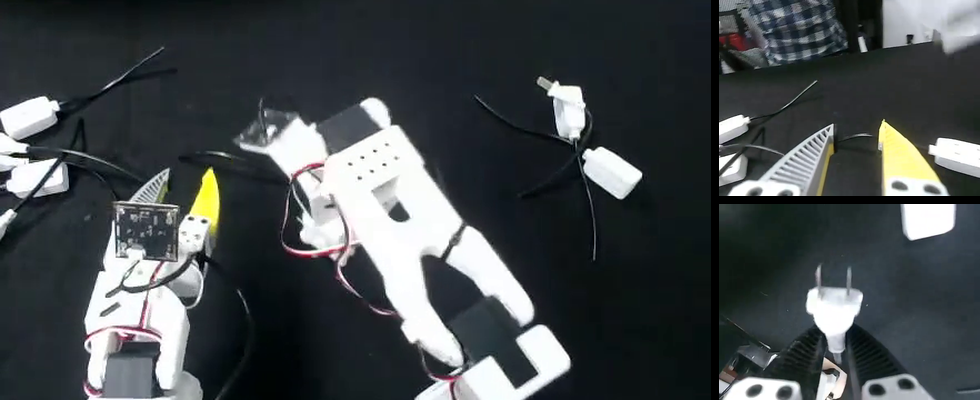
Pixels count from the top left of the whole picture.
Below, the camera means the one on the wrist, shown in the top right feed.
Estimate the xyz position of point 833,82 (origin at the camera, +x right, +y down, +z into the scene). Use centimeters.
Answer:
(-2.3, -2.7, 36.2)

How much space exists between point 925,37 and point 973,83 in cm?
126.9

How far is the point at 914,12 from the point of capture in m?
1.430

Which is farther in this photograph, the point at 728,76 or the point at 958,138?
the point at 728,76

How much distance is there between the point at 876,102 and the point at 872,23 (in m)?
1.382

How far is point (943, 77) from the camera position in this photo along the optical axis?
331 mm

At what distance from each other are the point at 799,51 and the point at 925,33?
121.1 cm

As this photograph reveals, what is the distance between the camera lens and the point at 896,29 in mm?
1537

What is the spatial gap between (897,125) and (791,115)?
16.9 cm

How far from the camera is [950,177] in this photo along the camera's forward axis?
0.201m

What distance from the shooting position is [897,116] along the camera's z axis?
27.6 centimetres

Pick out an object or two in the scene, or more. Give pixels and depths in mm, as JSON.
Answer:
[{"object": "white block", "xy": [957, 152], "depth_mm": 201}]

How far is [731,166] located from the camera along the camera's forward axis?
0.222 m

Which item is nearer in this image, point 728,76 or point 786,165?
point 786,165

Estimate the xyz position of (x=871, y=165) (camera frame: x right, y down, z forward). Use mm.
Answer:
(31, 83, 222)

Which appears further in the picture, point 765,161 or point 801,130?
point 801,130

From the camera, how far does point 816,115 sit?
0.973ft

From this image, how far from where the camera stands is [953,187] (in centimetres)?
19.3
